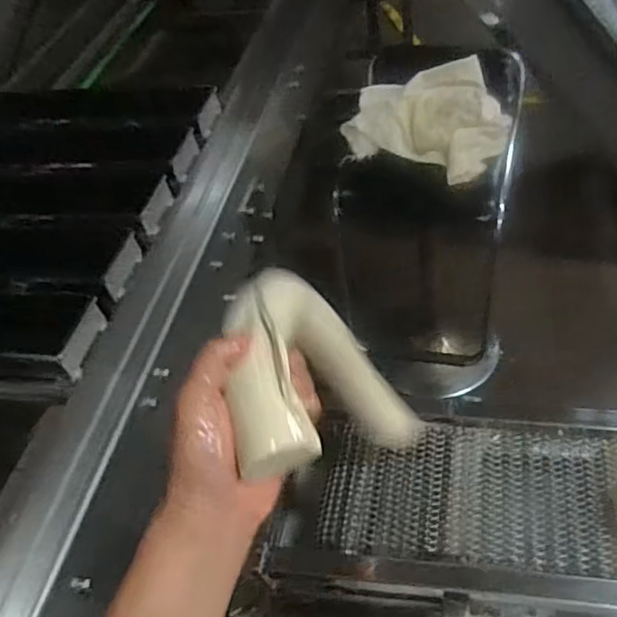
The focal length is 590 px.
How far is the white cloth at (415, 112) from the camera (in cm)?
119.1
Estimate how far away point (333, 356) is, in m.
0.43
